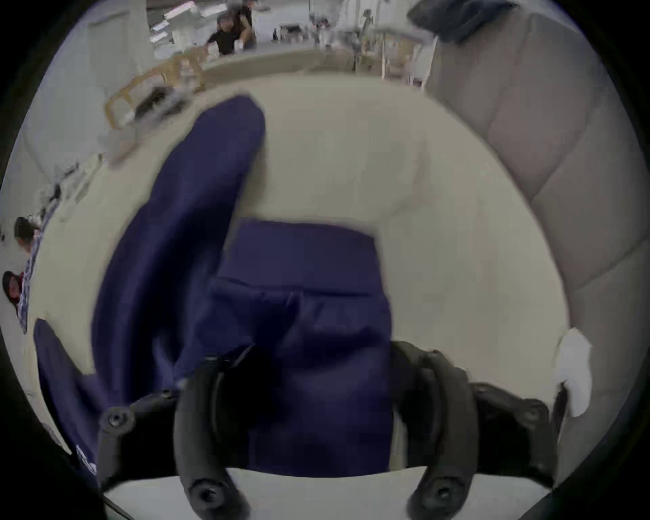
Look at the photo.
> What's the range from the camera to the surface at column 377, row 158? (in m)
0.201 metres
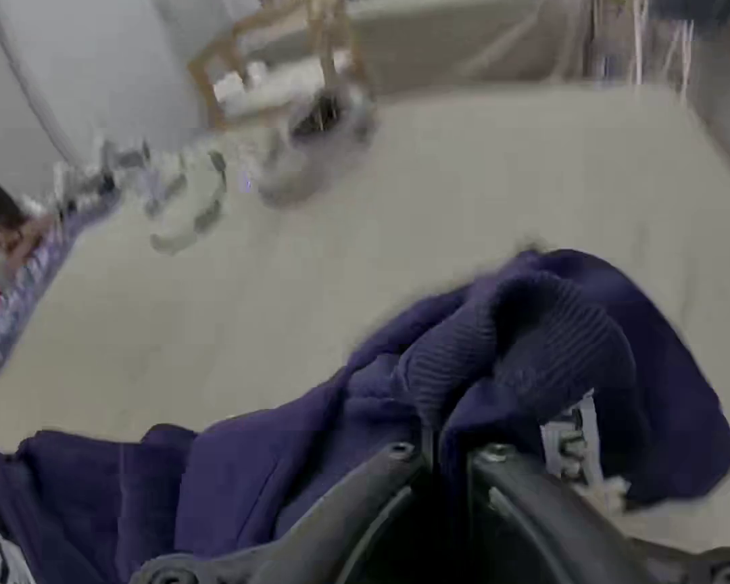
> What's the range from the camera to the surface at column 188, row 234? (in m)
0.704 metres
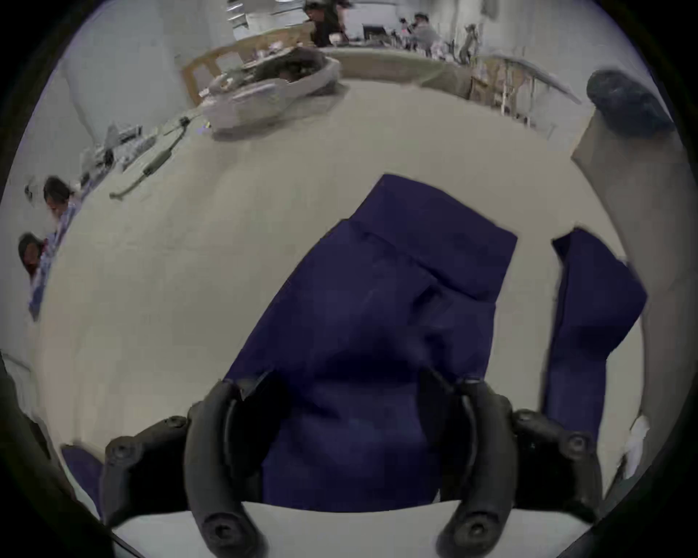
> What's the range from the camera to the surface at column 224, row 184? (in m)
0.179 metres
